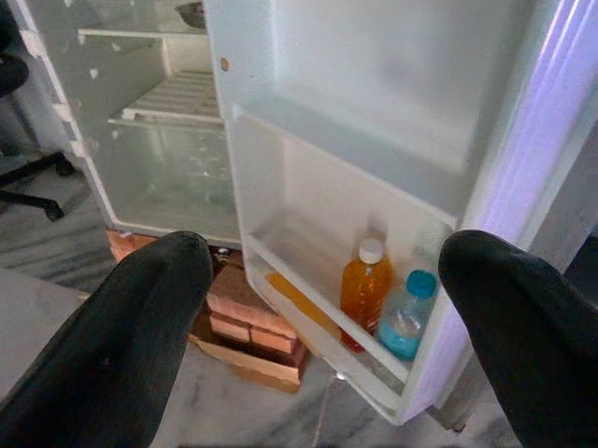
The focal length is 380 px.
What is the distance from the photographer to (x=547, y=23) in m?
0.191

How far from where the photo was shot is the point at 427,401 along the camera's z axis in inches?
19.10

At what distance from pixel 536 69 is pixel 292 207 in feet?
1.479

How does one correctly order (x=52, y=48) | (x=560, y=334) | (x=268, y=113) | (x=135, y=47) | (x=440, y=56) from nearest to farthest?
(x=560, y=334), (x=440, y=56), (x=268, y=113), (x=52, y=48), (x=135, y=47)

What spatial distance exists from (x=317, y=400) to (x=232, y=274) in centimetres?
32.8

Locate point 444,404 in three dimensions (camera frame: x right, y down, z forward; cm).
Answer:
(19.4, 24.4, 51.4)

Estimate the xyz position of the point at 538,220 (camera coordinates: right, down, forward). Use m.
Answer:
(0.170, -0.003, 0.270)

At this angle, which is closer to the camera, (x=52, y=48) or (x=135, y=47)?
(x=52, y=48)

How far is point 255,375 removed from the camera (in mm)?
845

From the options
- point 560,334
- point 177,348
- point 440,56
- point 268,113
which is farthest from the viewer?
point 268,113

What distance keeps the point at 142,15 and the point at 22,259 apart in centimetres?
84.8

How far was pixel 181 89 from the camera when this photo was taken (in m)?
0.869

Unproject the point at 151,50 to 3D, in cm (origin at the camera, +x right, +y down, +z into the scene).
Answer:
(-35.7, -41.6, 90.2)

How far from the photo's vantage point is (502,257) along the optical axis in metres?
0.079

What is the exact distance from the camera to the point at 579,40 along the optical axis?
18.8 cm

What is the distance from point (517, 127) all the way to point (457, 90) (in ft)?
0.332

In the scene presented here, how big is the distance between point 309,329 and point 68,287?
833mm

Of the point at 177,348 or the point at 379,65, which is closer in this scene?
the point at 177,348

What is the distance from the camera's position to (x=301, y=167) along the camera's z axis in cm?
55.5

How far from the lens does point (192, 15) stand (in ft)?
2.202

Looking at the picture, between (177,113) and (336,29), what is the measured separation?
483mm

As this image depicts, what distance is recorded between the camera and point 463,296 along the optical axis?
9.3 cm

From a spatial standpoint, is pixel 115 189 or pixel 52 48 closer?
pixel 52 48
